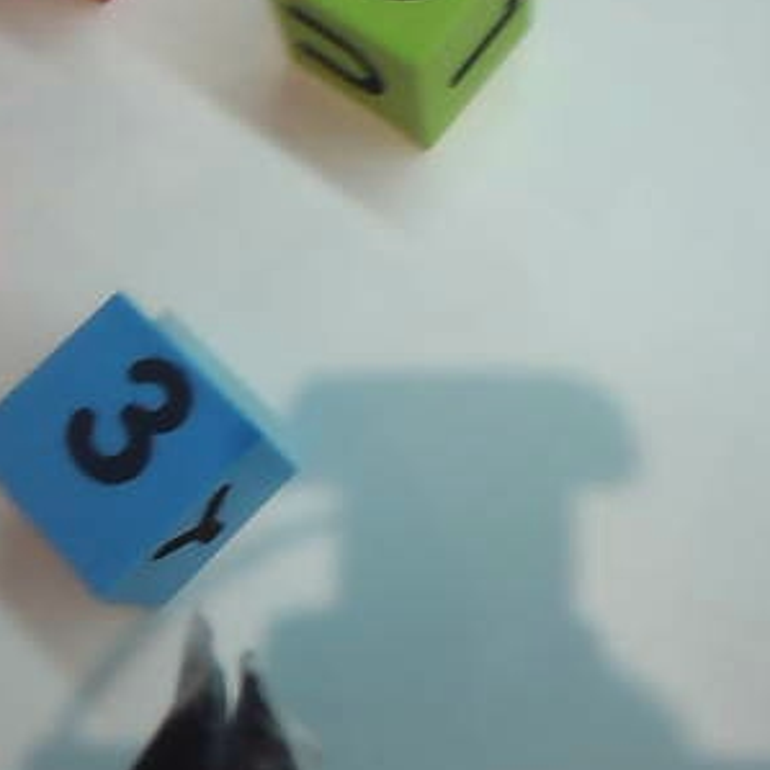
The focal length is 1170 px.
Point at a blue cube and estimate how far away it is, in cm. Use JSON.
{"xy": [135, 454], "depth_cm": 26.3}
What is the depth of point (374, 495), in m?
0.304
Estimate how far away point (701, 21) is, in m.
0.336
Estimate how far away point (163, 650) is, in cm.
29.7
